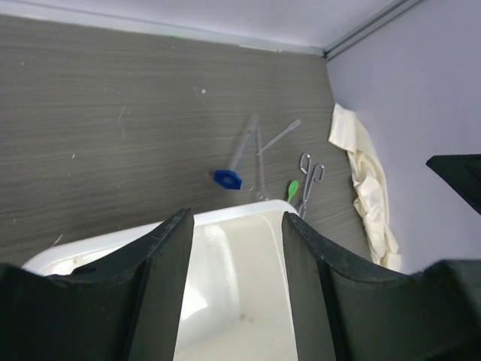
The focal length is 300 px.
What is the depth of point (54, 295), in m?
0.043
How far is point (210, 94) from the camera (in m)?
0.577
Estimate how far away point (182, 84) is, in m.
0.546
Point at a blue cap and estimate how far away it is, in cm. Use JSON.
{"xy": [226, 178], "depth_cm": 53.3}
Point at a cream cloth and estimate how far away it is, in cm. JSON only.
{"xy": [364, 181], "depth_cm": 74.3}
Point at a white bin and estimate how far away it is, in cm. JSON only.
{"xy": [226, 256], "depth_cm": 53.6}
